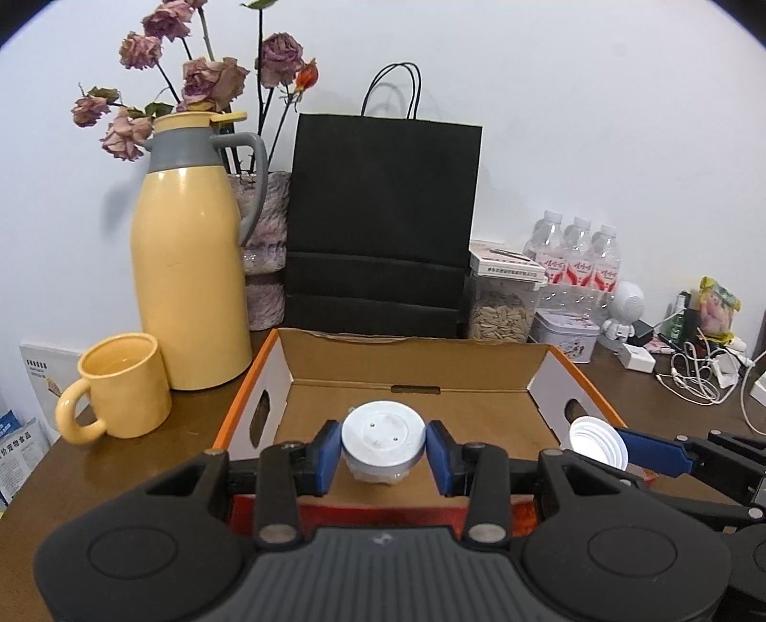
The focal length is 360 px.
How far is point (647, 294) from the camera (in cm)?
61.1
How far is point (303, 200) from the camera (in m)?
0.451
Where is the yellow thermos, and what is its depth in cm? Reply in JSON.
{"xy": [189, 259], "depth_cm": 32.0}
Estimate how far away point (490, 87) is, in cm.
45.7
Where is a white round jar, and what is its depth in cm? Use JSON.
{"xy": [383, 444], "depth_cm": 14.9}
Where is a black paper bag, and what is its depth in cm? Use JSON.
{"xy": [381, 225], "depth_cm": 46.5}
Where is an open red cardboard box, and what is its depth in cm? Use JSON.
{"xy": [412, 378], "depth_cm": 41.6}
